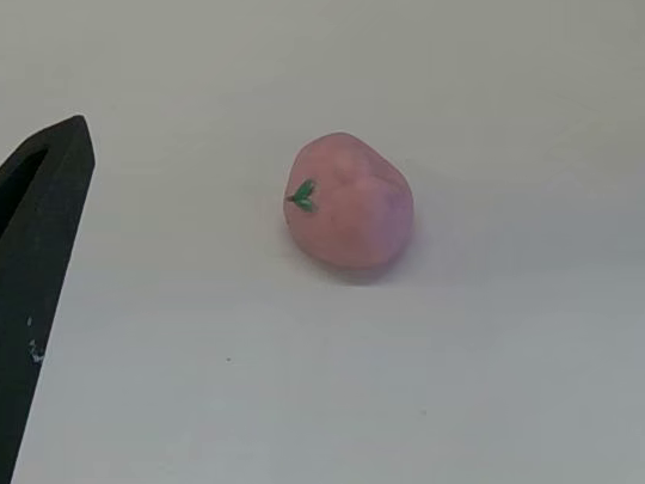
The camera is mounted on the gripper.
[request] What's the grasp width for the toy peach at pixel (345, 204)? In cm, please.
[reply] Maybe 5.7 cm.
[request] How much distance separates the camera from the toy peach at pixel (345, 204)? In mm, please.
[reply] Close to 309 mm.
